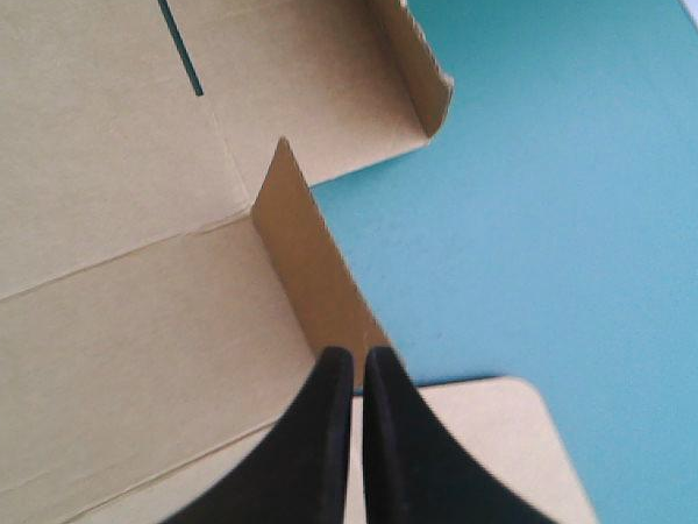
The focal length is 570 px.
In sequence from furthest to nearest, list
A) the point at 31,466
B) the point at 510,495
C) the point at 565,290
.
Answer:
1. the point at 565,290
2. the point at 31,466
3. the point at 510,495

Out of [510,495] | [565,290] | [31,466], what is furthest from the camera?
[565,290]

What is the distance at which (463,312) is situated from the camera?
0.295 metres

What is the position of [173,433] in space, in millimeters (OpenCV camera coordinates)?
(-77, 76, 260)

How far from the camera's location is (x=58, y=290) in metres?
0.254

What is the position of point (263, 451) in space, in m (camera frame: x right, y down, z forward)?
(-0.012, 0.026, 0.081)

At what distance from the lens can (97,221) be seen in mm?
259

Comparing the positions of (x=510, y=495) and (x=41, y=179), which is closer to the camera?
(x=510, y=495)

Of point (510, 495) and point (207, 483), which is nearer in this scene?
point (510, 495)

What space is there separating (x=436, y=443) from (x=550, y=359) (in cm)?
23.9

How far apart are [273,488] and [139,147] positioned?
0.746 ft

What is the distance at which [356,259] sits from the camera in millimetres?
285

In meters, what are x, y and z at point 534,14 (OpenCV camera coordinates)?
(0.105, -0.140, 0.321)

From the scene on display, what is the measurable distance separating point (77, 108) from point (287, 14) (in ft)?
0.365

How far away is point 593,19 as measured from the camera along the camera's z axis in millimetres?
329

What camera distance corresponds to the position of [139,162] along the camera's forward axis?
26.5cm

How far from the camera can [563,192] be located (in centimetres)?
31.3

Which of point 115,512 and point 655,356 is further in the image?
point 655,356

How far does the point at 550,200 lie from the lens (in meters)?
0.311

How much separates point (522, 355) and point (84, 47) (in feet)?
0.852

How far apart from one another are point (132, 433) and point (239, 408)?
0.152ft

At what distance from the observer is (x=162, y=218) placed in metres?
0.265

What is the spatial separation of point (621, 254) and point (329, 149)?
0.561 feet
